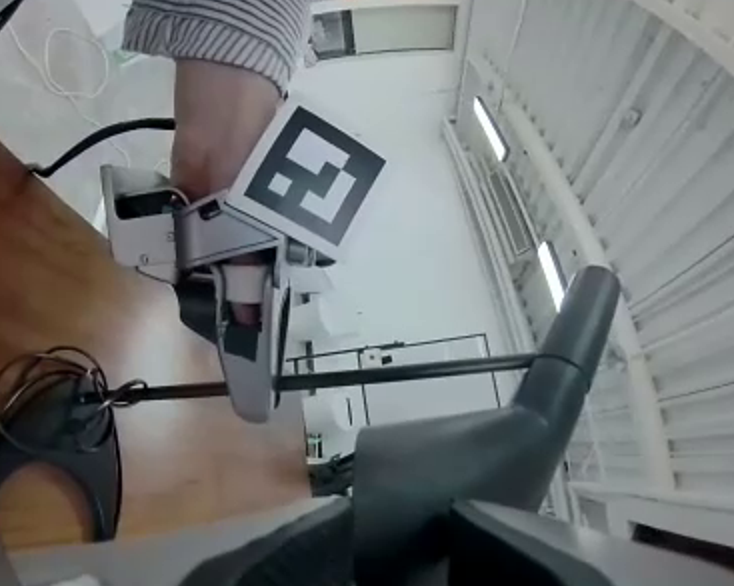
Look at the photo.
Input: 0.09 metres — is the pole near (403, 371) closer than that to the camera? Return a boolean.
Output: false
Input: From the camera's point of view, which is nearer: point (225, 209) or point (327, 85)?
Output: point (225, 209)
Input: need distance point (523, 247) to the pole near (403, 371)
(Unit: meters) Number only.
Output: 3.5
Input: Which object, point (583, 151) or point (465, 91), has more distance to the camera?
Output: point (465, 91)
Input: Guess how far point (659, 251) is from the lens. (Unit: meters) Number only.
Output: 1.5
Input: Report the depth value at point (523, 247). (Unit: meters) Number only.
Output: 3.2
